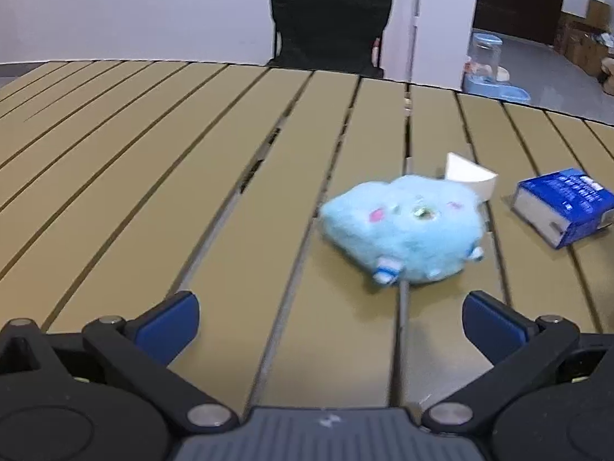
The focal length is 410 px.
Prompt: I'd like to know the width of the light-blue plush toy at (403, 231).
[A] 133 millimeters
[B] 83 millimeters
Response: B

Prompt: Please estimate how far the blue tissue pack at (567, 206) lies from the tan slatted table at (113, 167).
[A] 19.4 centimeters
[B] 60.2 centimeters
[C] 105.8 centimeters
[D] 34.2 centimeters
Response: D

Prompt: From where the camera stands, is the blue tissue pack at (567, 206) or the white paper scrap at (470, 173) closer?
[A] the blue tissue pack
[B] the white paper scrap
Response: A

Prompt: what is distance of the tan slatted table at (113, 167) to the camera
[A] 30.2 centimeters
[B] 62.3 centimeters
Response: A

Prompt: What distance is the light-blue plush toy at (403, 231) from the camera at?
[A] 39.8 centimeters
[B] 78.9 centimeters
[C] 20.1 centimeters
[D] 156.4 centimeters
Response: C

